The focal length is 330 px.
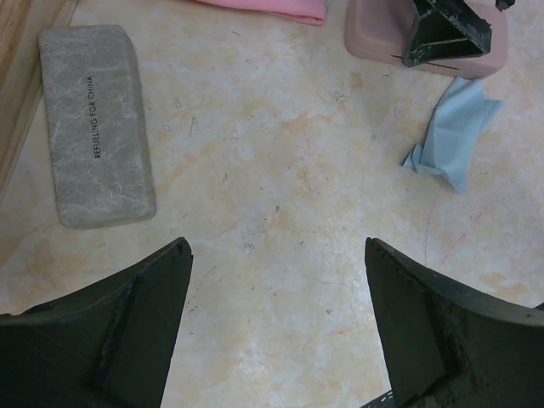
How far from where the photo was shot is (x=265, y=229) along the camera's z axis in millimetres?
295

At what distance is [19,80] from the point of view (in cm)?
25.2

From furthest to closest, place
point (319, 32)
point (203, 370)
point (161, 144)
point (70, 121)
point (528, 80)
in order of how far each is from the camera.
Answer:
point (528, 80)
point (319, 32)
point (161, 144)
point (203, 370)
point (70, 121)

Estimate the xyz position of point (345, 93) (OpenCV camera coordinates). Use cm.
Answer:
(6.8, -11.0, 32.7)

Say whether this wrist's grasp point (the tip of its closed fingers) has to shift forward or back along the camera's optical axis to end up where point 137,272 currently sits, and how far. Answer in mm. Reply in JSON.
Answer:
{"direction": "back", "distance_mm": 46}

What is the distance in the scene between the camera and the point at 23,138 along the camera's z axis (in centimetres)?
27.3

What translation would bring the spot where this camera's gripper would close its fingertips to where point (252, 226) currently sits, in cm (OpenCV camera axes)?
(-2.2, 0.0, 14.4)

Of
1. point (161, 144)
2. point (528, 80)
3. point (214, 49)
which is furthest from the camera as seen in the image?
point (528, 80)

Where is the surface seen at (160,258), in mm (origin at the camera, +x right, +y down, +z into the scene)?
(-41, 19, 117)

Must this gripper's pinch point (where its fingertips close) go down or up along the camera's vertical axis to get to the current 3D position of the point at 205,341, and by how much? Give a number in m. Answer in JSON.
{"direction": "down", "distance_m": 0.094}

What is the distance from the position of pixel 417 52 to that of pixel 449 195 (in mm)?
140

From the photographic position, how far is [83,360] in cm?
6.8

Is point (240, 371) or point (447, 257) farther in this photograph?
point (447, 257)

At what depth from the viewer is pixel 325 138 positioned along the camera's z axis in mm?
317

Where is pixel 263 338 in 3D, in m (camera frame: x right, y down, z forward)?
(-0.011, 0.114, 0.281)

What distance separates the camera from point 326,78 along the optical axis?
326 mm

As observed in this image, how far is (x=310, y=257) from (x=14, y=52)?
27.8 centimetres

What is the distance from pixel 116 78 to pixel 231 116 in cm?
9.9

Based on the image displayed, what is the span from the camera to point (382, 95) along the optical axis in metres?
0.333

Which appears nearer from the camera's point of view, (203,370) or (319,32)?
(203,370)

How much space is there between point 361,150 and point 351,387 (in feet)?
0.705

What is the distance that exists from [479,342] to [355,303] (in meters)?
0.244

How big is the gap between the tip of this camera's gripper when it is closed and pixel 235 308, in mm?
153

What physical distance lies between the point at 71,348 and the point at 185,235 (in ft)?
0.731

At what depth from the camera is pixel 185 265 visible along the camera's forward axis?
142 mm

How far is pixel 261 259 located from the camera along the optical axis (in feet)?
0.953

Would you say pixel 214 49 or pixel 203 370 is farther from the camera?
pixel 214 49
